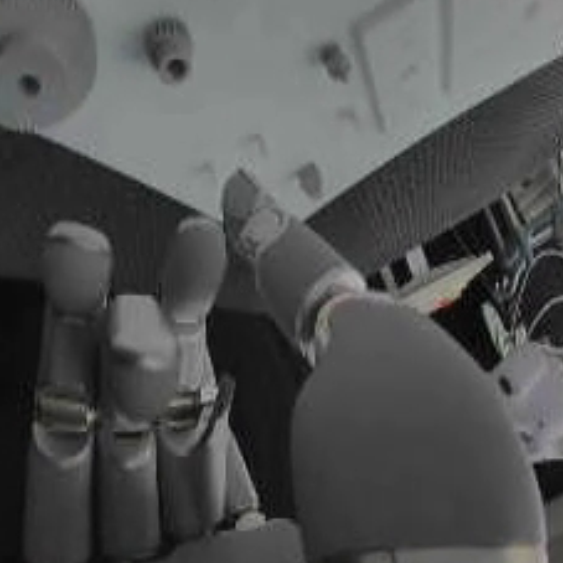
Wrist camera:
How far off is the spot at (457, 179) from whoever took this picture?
45.7 cm

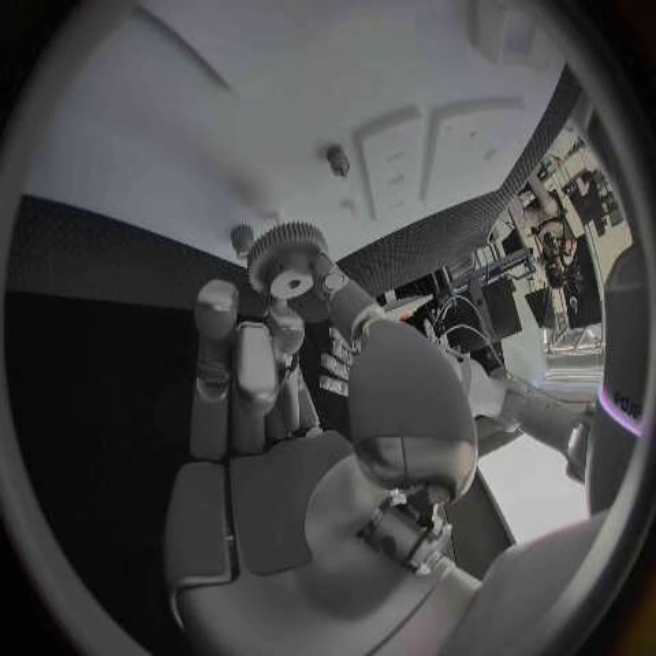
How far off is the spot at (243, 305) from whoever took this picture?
32.5 cm

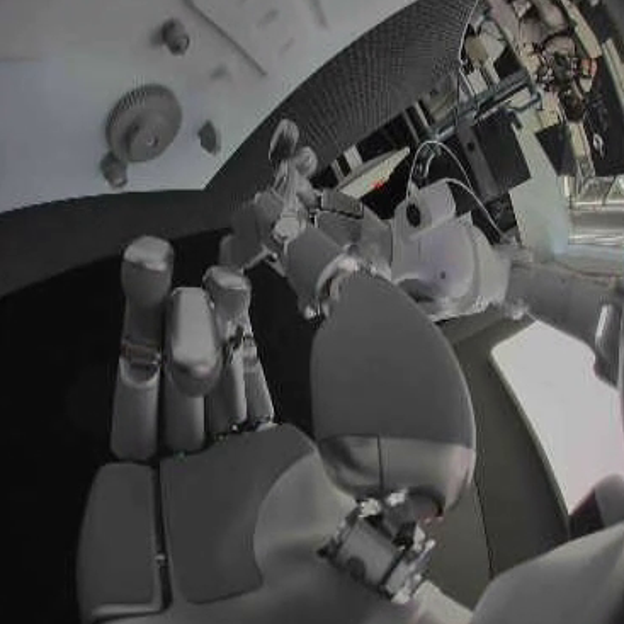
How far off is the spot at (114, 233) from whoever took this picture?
21.5 cm

